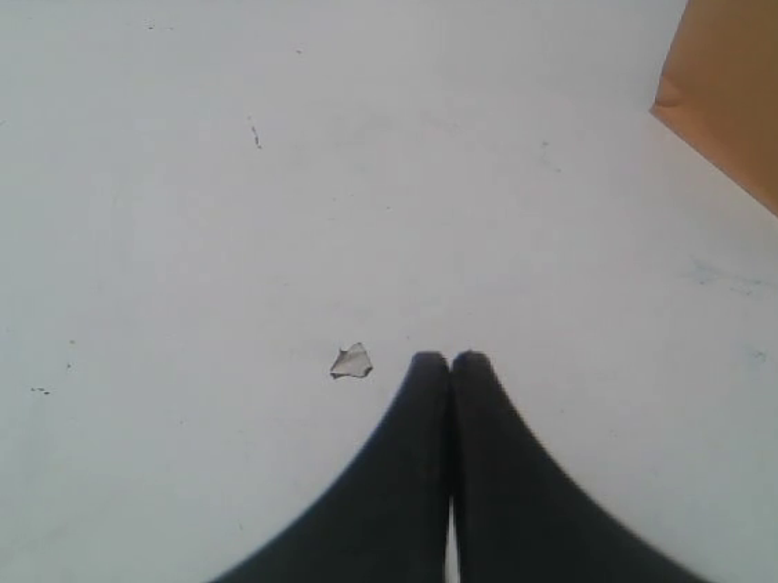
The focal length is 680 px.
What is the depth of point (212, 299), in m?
0.376
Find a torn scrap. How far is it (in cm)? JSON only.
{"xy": [351, 362], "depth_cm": 35.3}
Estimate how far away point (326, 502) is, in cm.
7.2
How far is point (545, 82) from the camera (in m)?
0.620
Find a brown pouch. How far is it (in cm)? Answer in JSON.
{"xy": [771, 82], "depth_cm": 45.8}
